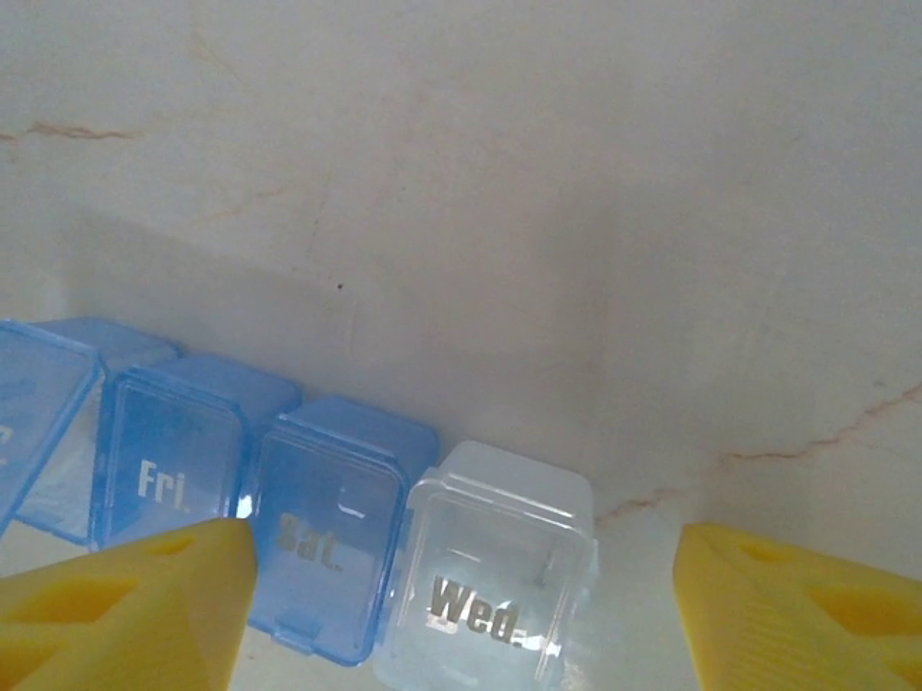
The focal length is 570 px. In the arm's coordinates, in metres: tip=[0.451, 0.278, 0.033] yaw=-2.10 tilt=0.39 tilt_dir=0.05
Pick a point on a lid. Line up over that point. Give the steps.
Lid: at (340, 461)
Where the gripper would land: (466, 547)
Offset right in the image: about -0.019 m
Offset up in the image: about 0.016 m
Image right, in the arm's axes = (cos(yaw), sin(yaw)) = (cos(-2.10), sin(-2.10)) = (-0.505, -0.863)
Image up, in the arm's axes = (-sin(yaw), cos(yaw)) = (0.863, -0.505)
Move = offset right * image right + offset up * image up = -0.019 * (-0.505, -0.863) + 0.016 * (0.863, -0.505) = (0.023, 0.008) m
New position = tip + move = (0.451, 0.278) + (0.023, 0.008) = (0.474, 0.286) m
Distance to move = sqrt(0.023^2 + 0.008^2) = 0.024 m
Lined up already (within 0.02 m)? 0.024 >= 0.02, so no
